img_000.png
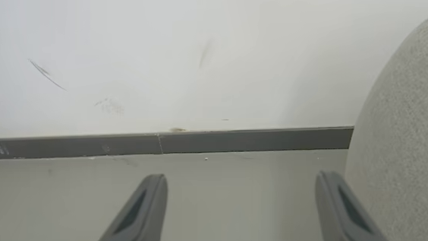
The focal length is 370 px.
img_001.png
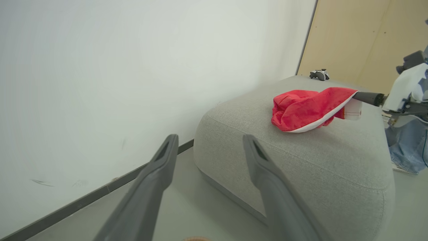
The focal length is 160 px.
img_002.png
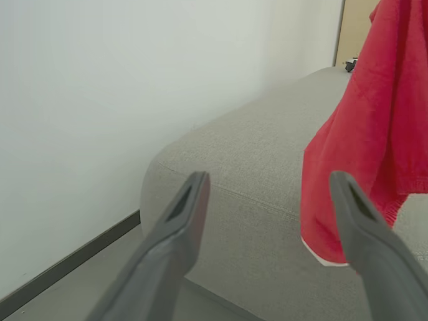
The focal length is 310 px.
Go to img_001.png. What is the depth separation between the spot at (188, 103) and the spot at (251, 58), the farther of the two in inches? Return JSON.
{"estimate_in": 11.2}

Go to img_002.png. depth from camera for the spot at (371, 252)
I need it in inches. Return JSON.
{"estimate_in": 2.7}

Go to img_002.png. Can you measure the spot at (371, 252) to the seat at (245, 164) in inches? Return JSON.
{"estimate_in": 18.9}

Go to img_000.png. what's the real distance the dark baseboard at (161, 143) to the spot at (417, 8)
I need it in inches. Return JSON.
{"estimate_in": 18.5}

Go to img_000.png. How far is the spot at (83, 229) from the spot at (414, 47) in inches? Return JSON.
{"estimate_in": 21.3}

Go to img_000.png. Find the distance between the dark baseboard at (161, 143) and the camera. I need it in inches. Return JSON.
{"estimate_in": 29.1}

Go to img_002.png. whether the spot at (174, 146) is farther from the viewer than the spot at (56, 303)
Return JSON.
{"estimate": false}

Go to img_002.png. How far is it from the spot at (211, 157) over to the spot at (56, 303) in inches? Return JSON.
{"estimate_in": 21.4}

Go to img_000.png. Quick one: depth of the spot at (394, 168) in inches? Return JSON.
{"estimate_in": 10.3}

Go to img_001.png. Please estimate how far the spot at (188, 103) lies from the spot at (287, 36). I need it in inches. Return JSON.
{"estimate_in": 47.0}

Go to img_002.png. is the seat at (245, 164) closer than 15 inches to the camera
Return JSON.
{"estimate": false}

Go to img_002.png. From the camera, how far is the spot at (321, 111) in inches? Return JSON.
{"estimate_in": 29.5}

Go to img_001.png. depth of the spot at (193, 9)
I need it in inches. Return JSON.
{"estimate_in": 26.4}

